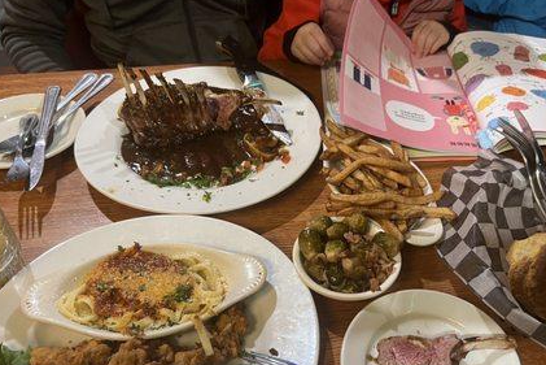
length estimate for the white oval plate seen at 191,199: 27 centimeters
the black and white checkered cloth seen at 516,218 depth (from camera): 61 centimeters
range the black and white checkered cloth seen at 516,218 to the white oval plate seen at 191,199: 34 centimeters
depth to the white oval plate seen at 191,199: 66 centimeters
